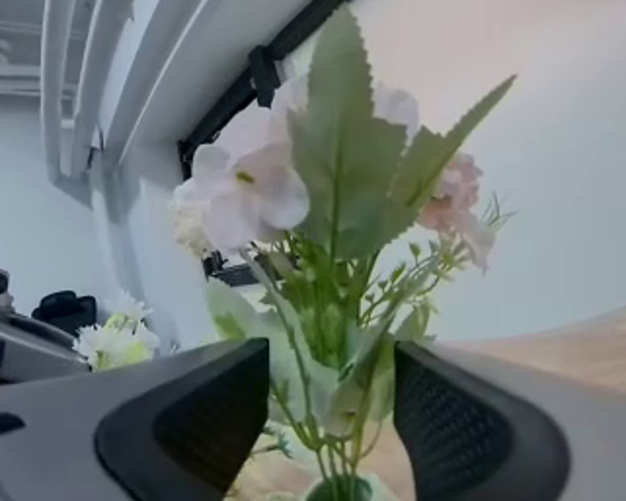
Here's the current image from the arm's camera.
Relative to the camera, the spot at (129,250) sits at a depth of 6.8 ft.
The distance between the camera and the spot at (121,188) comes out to 6.8 ft.
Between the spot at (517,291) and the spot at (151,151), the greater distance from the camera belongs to the spot at (151,151).
